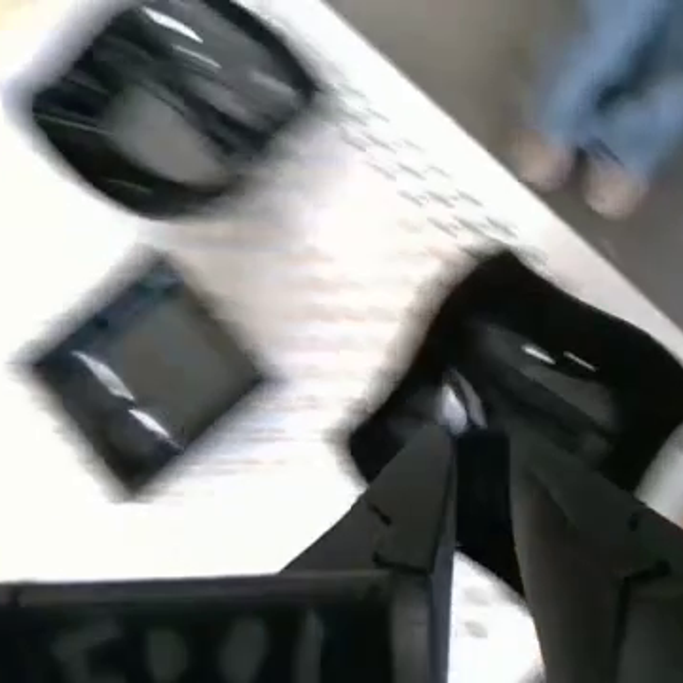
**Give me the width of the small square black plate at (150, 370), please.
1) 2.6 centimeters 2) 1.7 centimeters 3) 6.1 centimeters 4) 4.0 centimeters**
3

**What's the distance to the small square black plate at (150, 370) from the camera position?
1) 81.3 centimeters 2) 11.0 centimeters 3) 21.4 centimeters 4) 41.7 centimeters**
3

